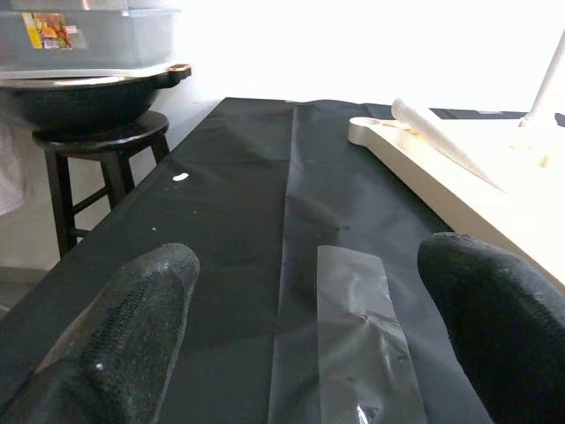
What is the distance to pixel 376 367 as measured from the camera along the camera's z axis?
19.5 cm

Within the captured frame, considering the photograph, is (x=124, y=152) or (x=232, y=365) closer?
(x=232, y=365)

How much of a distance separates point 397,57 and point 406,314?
72.7cm

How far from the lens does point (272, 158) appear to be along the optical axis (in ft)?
1.611

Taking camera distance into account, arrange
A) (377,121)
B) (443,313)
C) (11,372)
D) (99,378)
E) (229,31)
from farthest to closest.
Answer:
(229,31), (377,121), (11,372), (443,313), (99,378)

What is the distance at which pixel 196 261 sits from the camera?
0.101 m

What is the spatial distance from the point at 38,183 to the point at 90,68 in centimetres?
37.8

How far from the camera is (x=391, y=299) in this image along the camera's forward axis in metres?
0.239

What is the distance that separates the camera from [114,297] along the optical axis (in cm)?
6.7

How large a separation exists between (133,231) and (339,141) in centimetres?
35.7

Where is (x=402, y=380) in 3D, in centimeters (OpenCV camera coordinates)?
(6.1, 9.1, 18.8)

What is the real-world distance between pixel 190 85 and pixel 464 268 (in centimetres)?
86.2

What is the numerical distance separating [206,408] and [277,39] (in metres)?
0.783

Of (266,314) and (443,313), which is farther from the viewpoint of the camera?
(266,314)

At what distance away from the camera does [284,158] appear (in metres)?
0.492

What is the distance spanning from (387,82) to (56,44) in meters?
0.662

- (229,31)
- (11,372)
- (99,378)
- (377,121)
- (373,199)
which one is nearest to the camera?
(99,378)

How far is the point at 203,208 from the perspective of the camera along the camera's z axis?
0.363 metres

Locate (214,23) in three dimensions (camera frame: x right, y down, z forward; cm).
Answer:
(-16.2, -40.6, 78.2)

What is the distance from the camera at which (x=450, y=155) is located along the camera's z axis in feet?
1.402

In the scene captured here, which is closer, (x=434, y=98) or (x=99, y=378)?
(x=99, y=378)

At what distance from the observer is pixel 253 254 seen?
290mm

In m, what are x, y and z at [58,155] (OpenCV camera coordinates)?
(-0.450, -0.103, 0.696)
